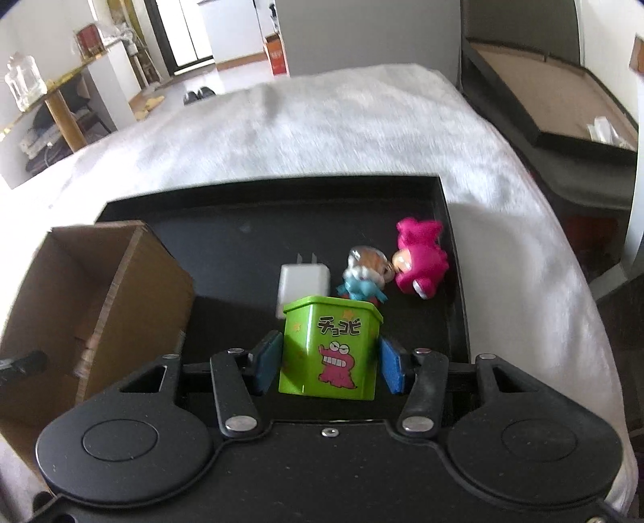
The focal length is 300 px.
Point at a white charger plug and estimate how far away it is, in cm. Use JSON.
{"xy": [302, 284], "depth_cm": 21.6}
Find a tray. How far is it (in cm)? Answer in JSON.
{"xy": [250, 225], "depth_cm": 27.8}
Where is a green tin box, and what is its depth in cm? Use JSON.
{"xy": [332, 346], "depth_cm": 11.7}
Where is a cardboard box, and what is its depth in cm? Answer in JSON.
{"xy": [93, 298], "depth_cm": 23.9}
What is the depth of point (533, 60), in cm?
44.3
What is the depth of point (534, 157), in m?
0.329
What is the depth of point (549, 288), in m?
0.196
